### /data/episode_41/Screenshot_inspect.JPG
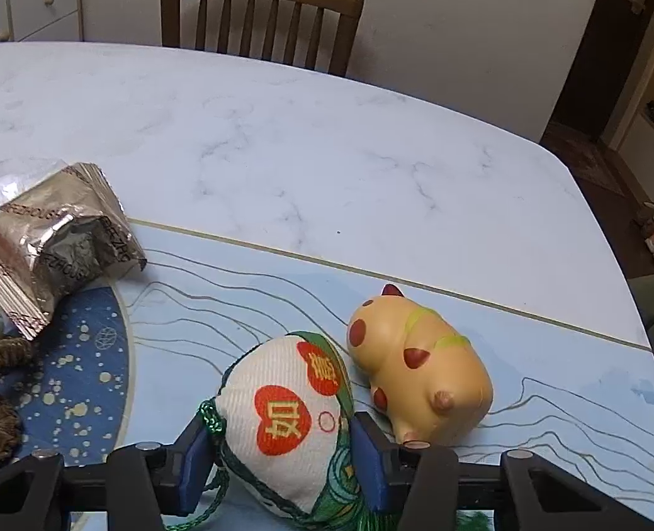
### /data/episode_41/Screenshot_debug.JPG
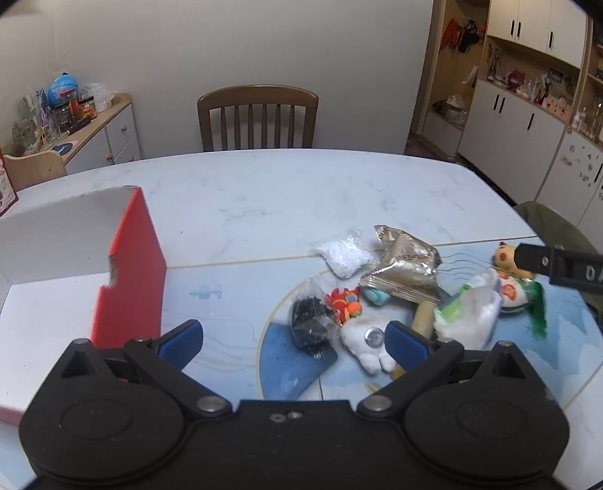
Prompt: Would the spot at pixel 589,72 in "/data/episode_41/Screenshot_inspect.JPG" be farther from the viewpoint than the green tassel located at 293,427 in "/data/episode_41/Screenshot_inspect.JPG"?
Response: yes

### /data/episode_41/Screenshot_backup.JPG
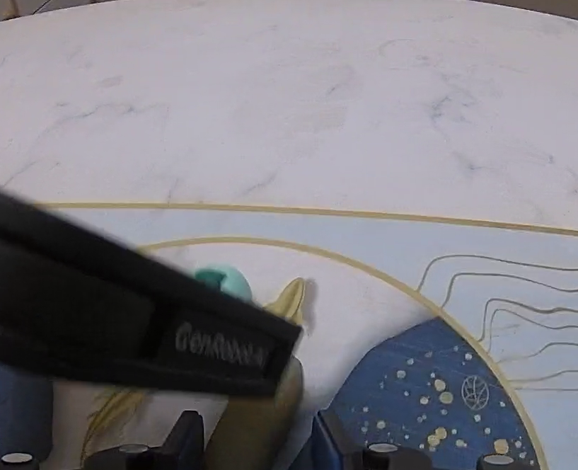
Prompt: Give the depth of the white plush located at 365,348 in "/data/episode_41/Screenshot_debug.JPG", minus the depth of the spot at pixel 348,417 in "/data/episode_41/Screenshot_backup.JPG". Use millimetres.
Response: 60 millimeters

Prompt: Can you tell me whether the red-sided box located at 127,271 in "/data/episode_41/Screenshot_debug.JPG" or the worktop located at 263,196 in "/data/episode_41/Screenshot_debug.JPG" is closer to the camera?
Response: the red-sided box

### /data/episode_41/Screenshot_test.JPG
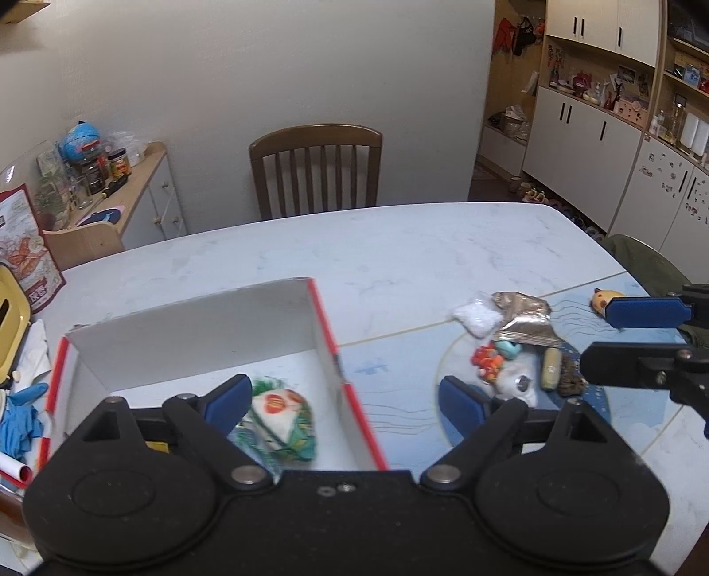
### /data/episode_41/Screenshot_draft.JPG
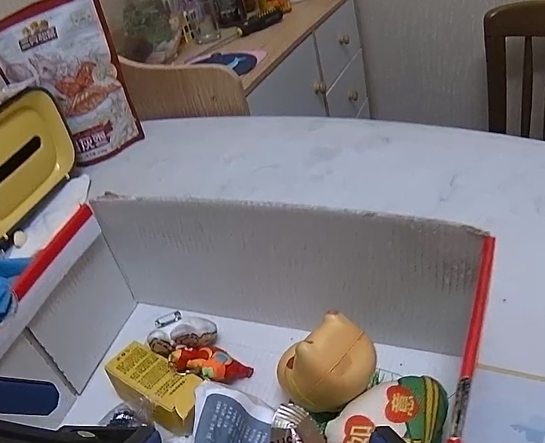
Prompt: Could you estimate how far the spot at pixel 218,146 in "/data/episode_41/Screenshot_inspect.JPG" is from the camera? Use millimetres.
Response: approximately 340 millimeters

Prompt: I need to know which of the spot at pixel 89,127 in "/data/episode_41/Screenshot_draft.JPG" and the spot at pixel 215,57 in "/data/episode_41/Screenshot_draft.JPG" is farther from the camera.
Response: the spot at pixel 215,57 in "/data/episode_41/Screenshot_draft.JPG"

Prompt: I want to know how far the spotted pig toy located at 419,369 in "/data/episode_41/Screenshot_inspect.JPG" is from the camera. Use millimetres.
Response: approximately 175 millimeters

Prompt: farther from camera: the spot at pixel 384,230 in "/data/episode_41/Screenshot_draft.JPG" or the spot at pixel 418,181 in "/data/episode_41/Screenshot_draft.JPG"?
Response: the spot at pixel 418,181 in "/data/episode_41/Screenshot_draft.JPG"

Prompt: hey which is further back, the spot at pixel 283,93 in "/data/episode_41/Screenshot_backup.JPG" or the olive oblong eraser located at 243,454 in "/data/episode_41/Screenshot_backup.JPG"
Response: the spot at pixel 283,93 in "/data/episode_41/Screenshot_backup.JPG"

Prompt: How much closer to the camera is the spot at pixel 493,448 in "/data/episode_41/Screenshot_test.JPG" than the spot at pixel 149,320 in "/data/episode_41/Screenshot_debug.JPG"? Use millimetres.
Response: 149 millimeters

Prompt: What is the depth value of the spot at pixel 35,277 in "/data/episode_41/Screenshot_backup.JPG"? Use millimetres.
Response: approximately 55 millimeters

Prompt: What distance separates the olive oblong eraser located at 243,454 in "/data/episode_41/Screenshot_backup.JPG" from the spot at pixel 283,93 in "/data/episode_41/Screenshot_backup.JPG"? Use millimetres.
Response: approximately 227 millimeters

